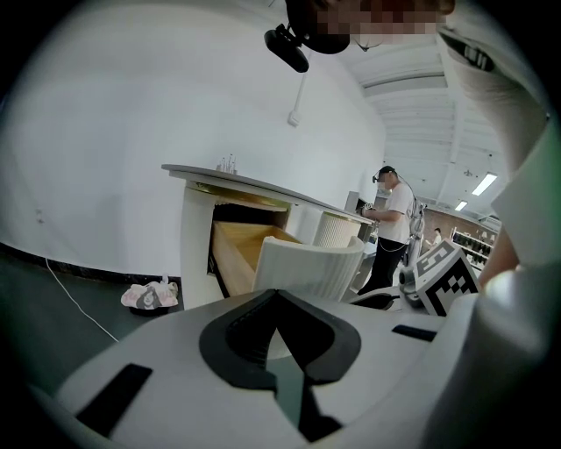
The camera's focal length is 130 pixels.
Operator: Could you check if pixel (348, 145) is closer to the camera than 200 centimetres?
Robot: Yep
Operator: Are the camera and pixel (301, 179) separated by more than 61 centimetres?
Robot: Yep
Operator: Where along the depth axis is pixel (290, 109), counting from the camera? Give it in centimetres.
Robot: About 80.0 centimetres
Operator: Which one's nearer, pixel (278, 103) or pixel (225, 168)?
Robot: Pixel (225, 168)
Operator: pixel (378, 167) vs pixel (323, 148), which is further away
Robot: Pixel (378, 167)
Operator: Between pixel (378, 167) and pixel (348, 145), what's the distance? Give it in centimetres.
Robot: About 107.3 centimetres
